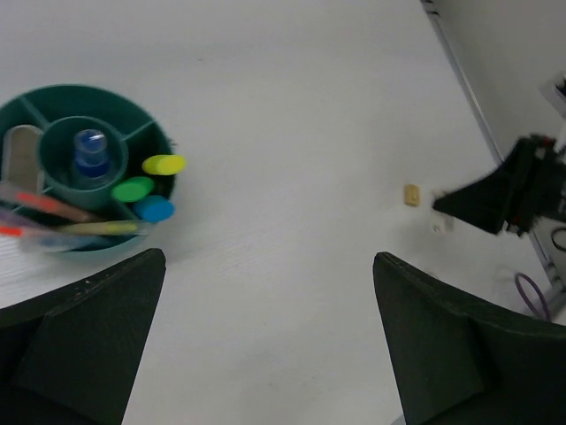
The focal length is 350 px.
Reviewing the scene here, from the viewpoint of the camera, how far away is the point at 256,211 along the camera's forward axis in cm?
44.2

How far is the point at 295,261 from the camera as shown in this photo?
44.8 cm

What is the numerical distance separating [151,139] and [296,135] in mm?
231

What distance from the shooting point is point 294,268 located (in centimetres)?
44.5

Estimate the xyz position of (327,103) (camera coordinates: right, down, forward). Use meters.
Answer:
(0.075, -0.179, 0.538)

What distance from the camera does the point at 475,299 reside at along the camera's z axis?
0.301ft

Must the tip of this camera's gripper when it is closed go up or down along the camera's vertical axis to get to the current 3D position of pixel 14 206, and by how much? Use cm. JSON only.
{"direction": "up", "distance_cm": 2.5}

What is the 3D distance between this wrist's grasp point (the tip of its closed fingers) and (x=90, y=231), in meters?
0.206

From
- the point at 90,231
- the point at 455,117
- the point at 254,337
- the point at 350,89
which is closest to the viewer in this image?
the point at 90,231

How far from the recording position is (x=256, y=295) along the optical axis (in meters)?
0.415

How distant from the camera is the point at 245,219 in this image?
17.07 inches

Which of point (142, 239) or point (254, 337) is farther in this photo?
point (254, 337)

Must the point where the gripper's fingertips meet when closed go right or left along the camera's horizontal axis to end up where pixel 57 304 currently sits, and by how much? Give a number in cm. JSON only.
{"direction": "left", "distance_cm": 5.0}

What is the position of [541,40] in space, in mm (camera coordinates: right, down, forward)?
(508, -344, 663)

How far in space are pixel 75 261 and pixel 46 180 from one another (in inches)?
4.50

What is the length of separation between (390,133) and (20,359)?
0.591 m

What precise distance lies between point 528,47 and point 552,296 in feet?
1.621

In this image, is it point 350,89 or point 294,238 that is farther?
point 350,89

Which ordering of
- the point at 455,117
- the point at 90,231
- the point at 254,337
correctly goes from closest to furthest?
the point at 90,231, the point at 254,337, the point at 455,117

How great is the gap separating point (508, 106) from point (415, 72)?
0.261m

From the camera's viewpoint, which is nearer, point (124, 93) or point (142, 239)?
point (142, 239)

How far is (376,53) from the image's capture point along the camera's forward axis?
2.026ft

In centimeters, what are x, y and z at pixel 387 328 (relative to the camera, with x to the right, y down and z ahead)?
(4.1, 4.2, 12.9)

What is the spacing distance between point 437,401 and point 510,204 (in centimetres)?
32.9

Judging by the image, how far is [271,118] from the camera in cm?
48.7

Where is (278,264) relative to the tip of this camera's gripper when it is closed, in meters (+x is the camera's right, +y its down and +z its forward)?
(0.004, 0.041, 0.288)

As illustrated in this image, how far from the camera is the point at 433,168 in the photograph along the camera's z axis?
60.6cm
